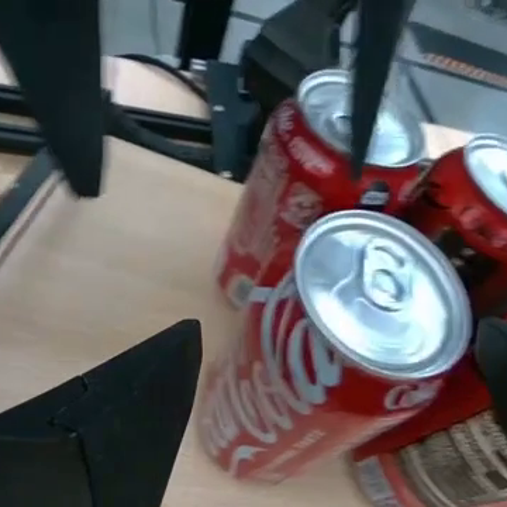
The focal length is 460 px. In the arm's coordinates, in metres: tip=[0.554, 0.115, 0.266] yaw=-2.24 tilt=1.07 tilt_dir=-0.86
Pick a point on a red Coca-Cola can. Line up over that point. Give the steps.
Red Coca-Cola can: pixel (357, 333)
Spot straight below the gripper: (339, 342)
Error right in the image ≈ 0.005 m
Error up in the image ≈ 0.004 m
Image right, in the arm's axes = (cos(yaw), sin(yaw)) = (cos(-2.24), sin(-2.24)) = (-0.620, -0.784)
Image up, in the arm's axes = (-sin(yaw), cos(yaw)) = (0.784, -0.620)
Move = error right × image right + error up × image up = 0.005 × (-0.620, -0.784) + 0.004 × (0.784, -0.620) = (0.000, -0.006) m
New position = tip + move = (0.554, 0.115) + (0.000, -0.006) = (0.554, 0.109) m
Length of the move = √(0.000² + (-0.006)²) = 0.006 m
Lined up before moving (within 0.02 m)? 0.006 < 0.02, so yes
